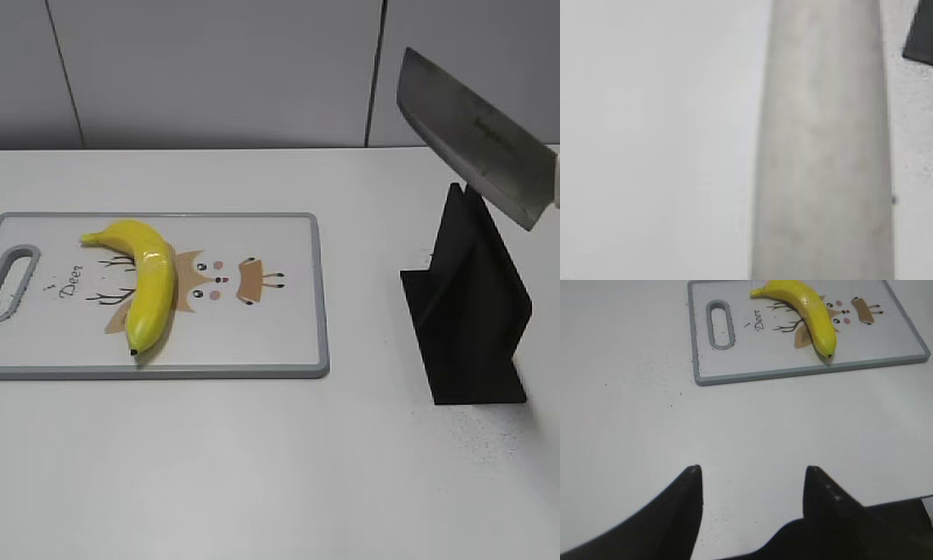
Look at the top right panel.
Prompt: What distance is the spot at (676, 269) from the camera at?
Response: About 362 millimeters.

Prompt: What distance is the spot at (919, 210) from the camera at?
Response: About 328 millimeters.

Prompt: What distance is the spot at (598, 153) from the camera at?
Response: About 379 millimeters.

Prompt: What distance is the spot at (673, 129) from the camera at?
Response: About 367 millimeters.

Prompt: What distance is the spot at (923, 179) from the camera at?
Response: About 328 millimeters.

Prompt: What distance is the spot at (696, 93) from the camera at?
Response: About 365 millimeters.

